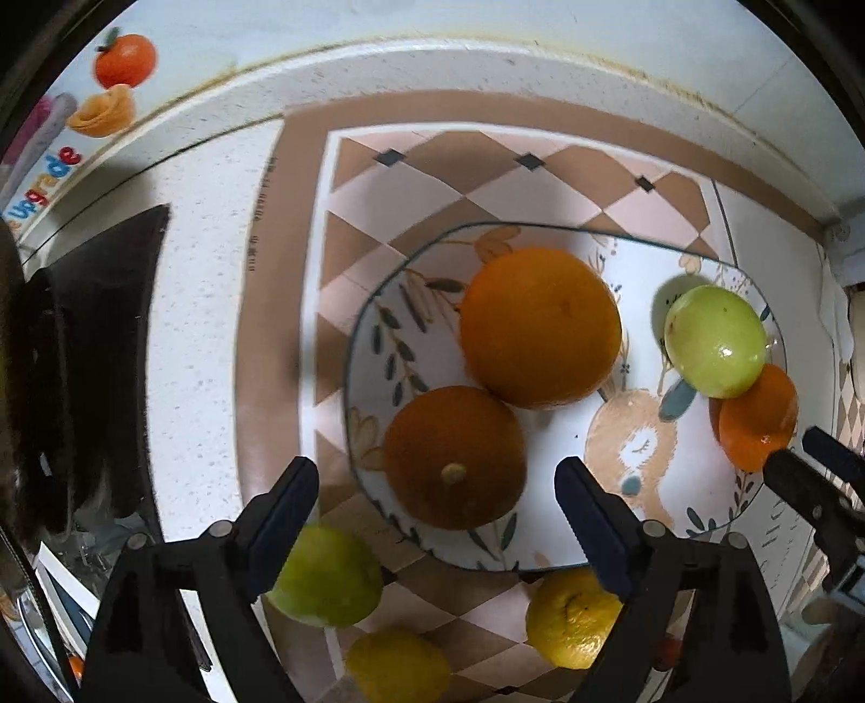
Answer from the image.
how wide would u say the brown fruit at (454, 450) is 4.7 centimetres
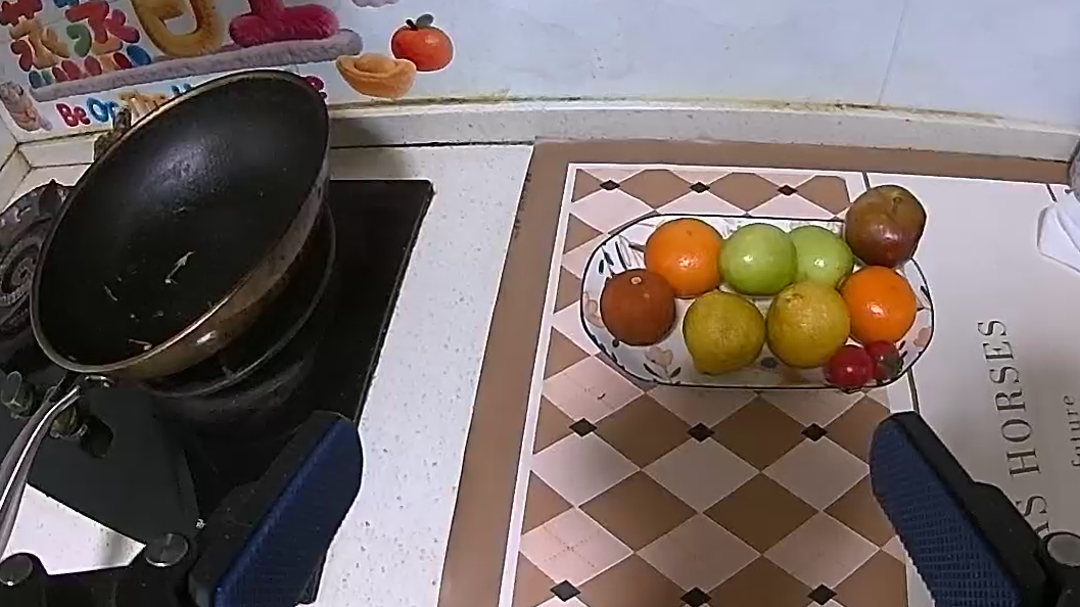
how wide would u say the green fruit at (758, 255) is 5.6 centimetres
